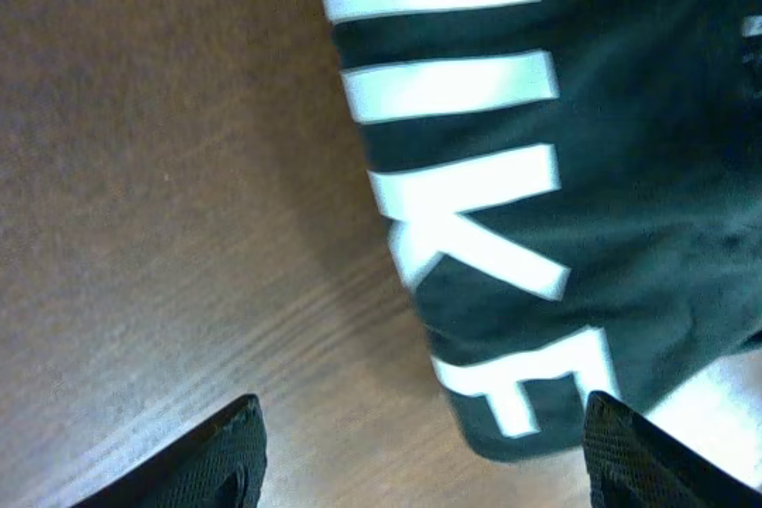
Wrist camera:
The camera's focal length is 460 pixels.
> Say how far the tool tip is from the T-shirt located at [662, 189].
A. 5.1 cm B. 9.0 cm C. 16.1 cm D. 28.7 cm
C. 16.1 cm
